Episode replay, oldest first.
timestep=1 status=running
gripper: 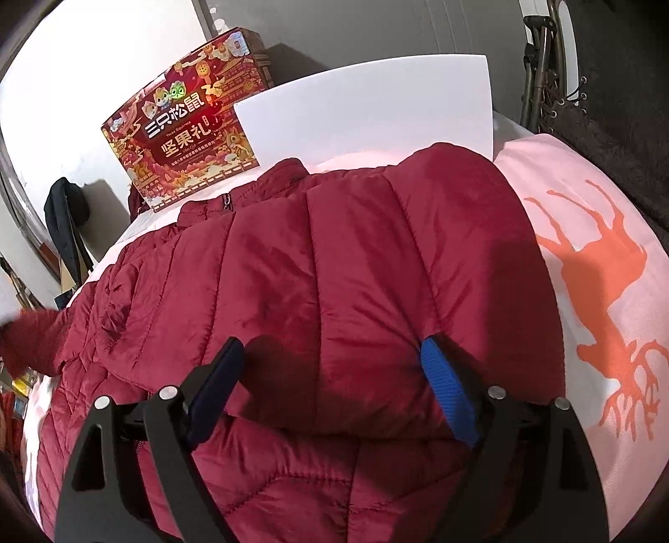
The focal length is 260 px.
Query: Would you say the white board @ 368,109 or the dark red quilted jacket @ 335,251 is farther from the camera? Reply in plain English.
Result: It would be the white board.
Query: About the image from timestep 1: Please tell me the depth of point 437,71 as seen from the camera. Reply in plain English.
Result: About 197 mm from the camera.
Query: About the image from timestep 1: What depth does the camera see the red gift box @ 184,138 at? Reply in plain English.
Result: Around 412 mm.
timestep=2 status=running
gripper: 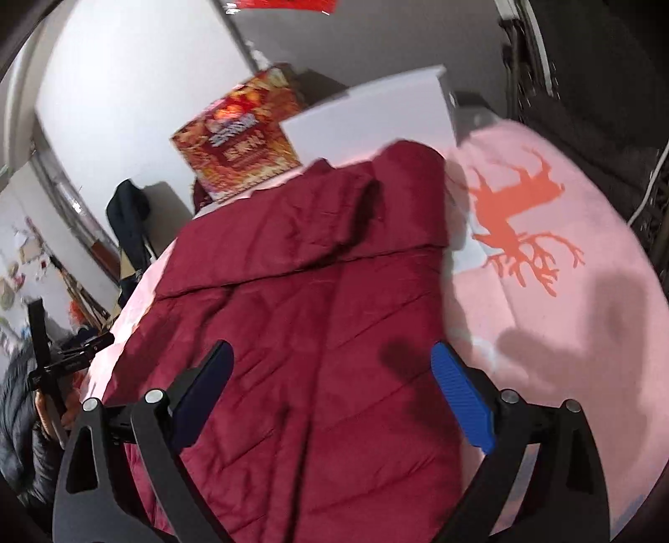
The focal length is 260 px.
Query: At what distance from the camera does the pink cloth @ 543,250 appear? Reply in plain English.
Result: 176 mm.
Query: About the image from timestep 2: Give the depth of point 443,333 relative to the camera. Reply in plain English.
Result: That's 167 mm.
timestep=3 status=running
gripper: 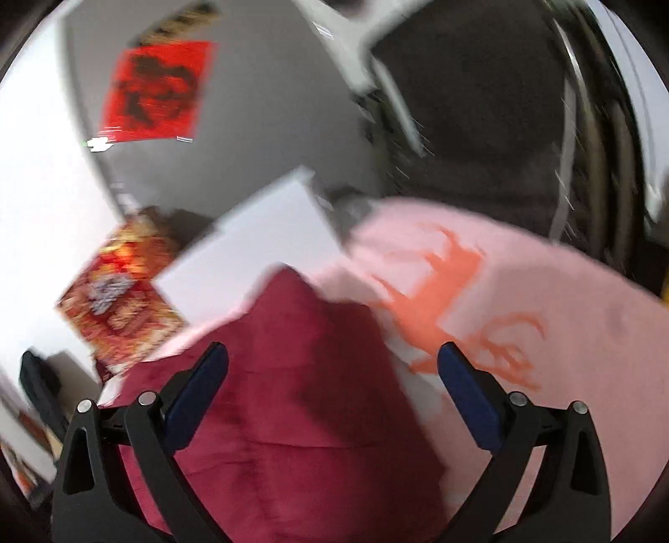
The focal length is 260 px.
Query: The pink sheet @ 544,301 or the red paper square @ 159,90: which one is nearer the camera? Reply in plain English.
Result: The closer one is the pink sheet.
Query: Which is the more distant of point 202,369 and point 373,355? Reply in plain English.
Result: Point 373,355 lies farther out.
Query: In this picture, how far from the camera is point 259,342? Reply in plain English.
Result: Close to 193 mm.
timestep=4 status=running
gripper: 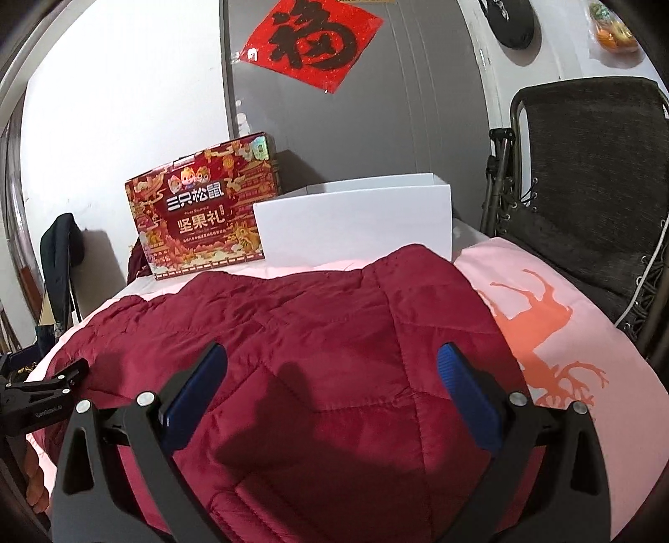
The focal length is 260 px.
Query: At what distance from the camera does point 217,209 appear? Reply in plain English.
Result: Approximately 543 mm.
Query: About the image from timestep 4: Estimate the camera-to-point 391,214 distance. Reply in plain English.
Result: It's about 397 mm away.
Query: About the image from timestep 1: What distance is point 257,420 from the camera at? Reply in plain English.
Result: Maybe 101 mm.
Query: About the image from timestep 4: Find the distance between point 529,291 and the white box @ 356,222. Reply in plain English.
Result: About 295 mm.
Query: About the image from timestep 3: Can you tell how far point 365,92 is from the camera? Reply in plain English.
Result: That's 543 mm.
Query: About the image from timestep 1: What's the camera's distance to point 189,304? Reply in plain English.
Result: About 154 mm from the camera.
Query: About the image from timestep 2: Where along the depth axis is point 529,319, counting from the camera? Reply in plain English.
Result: That's 150 mm.
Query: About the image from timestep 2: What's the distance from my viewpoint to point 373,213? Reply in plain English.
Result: Somewhere near 256 mm.
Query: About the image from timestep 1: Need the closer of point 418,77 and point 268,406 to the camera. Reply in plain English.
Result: point 268,406
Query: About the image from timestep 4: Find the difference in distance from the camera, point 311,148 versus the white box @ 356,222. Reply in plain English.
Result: Just about 254 mm.
